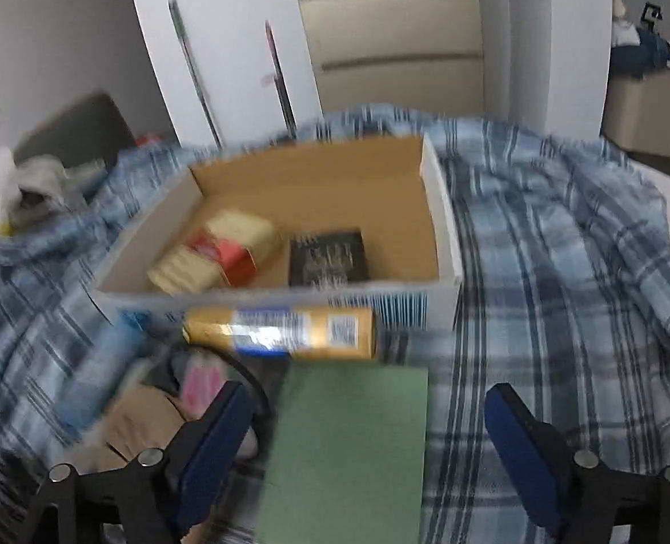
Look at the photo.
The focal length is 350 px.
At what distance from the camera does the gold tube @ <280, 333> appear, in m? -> approximately 0.140 metres
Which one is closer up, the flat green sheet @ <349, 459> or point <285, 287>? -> the flat green sheet @ <349, 459>
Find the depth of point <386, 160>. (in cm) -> approximately 30.4 centimetres
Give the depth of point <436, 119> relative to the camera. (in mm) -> approximately 340 millimetres
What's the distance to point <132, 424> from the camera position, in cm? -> approximately 12.9 centimetres
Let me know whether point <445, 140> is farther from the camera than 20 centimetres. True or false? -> true
